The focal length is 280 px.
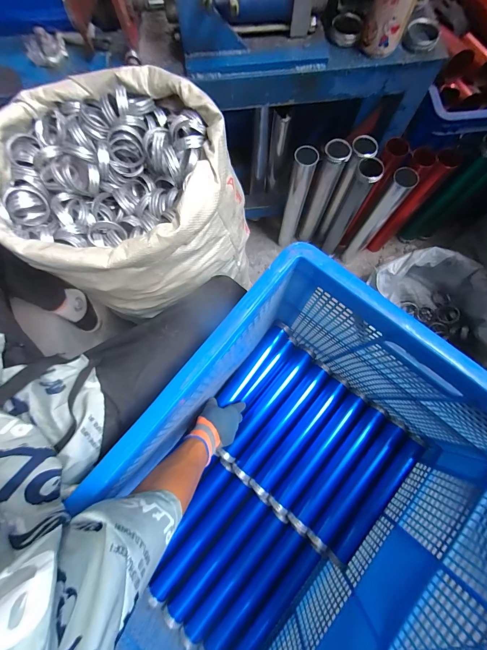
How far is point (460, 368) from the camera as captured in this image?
1.198ft

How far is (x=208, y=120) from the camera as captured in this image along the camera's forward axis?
408 millimetres

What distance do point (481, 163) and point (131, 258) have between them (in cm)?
78.3

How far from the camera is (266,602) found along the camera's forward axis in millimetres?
657

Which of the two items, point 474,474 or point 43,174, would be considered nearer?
point 43,174

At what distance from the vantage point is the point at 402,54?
46.4 centimetres

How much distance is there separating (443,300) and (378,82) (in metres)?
0.610

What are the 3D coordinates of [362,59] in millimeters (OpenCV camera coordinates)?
(198, -443, 462)

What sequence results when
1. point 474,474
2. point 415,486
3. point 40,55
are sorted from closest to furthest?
point 40,55 < point 474,474 < point 415,486

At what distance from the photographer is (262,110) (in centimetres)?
71.9

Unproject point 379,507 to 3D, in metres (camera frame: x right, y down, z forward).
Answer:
(0.322, 0.430, 0.655)

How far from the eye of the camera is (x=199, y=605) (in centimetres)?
65.8

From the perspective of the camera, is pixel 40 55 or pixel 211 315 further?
pixel 40 55

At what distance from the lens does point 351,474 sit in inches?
26.66

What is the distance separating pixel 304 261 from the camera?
16.12 inches

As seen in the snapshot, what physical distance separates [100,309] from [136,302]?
420 millimetres

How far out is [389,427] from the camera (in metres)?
0.693

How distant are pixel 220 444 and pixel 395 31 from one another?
30.65 inches

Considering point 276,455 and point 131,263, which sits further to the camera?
point 276,455

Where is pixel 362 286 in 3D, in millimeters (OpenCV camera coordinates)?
(170, -56, 397)

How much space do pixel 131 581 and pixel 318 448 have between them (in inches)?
21.37

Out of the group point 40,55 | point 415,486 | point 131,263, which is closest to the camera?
point 131,263

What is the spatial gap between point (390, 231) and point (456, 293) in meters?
0.262
